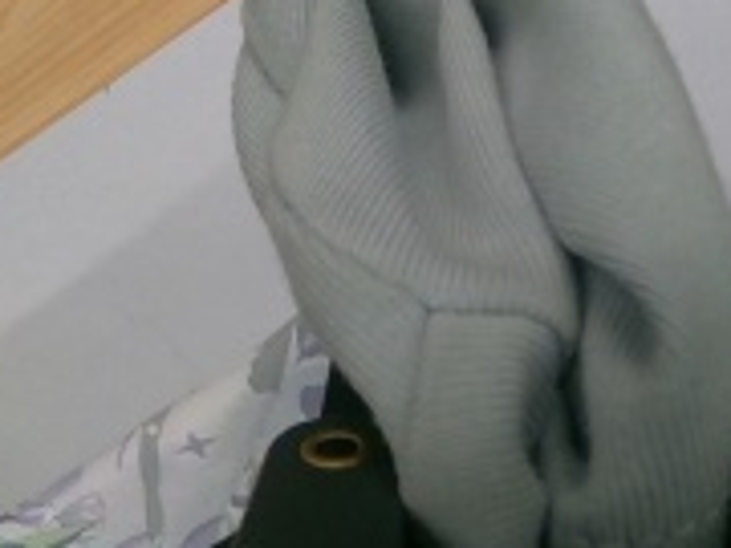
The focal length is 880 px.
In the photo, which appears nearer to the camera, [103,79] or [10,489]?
[10,489]

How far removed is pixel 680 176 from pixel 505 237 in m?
0.015

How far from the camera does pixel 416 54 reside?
8.2 centimetres

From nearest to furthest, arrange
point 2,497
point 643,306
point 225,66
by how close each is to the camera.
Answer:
point 643,306, point 2,497, point 225,66

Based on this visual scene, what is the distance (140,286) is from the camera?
15.08 inches

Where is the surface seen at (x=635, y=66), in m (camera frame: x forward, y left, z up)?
(0.073, -0.023, 0.018)

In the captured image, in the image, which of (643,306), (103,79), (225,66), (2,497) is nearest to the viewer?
(643,306)

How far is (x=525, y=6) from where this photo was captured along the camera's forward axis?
0.078m

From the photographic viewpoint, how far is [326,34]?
79 millimetres

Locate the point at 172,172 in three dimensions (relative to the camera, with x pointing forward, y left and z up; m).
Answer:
(0.392, 0.084, 0.045)

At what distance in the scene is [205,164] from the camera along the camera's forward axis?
392 mm

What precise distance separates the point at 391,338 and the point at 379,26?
30 mm

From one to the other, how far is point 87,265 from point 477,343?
0.341 metres

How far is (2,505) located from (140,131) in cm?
16.8

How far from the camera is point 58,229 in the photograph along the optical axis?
0.393 metres

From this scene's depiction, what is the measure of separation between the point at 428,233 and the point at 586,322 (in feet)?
0.051

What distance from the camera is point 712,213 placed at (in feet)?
0.231

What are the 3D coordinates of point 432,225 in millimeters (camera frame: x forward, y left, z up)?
(77, -6, 4)

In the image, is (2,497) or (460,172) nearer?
(460,172)

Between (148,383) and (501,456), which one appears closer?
(501,456)

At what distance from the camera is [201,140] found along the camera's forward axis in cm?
39.4

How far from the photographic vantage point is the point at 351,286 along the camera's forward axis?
0.077 meters
